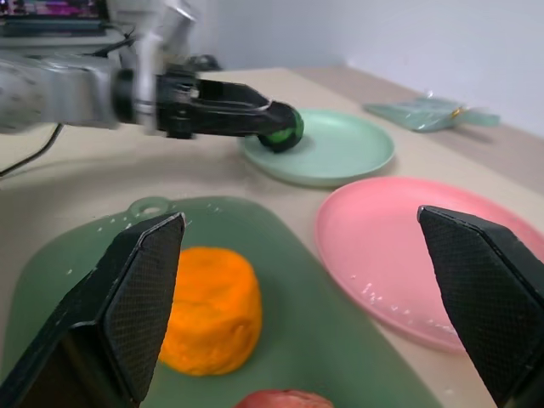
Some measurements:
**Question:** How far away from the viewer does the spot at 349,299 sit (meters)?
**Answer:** Depth: 0.236 m.

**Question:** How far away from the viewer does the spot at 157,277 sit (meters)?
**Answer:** Depth: 0.078 m.

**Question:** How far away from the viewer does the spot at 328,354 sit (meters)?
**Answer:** Depth: 0.205 m.

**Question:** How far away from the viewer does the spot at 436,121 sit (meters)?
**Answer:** Depth: 0.537 m.

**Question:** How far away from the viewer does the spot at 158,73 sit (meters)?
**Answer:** Depth: 0.281 m.

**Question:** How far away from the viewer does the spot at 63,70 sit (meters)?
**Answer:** Depth: 0.263 m.

